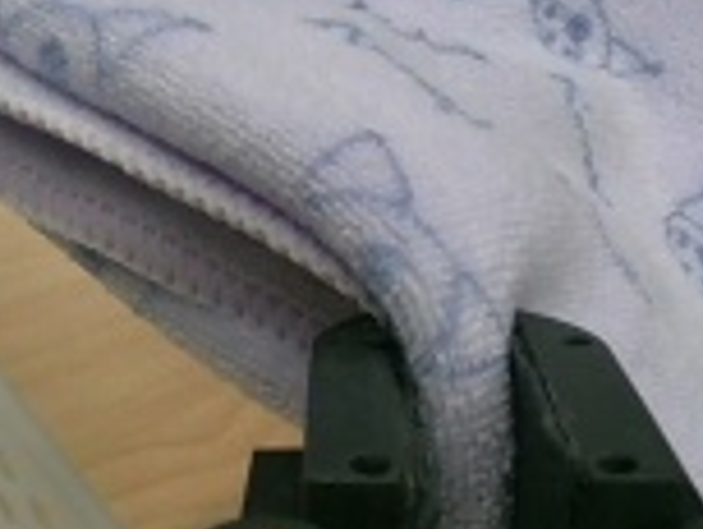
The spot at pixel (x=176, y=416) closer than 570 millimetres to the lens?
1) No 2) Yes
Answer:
2
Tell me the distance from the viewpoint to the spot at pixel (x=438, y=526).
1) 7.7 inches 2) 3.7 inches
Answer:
2
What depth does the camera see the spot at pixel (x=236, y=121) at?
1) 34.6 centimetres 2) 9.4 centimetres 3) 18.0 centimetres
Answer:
2
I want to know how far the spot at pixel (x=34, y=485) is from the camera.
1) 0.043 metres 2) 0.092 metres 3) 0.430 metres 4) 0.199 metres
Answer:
4
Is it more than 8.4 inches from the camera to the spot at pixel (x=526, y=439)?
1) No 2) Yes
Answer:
1
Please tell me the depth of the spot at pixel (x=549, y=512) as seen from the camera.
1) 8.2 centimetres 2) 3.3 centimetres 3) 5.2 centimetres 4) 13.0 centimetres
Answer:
1
